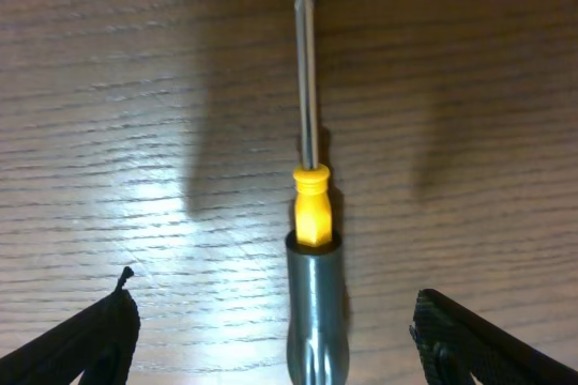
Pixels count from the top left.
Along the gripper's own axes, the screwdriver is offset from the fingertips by 1.5 cm to the right, 2.0 cm down and 1.5 cm forward.
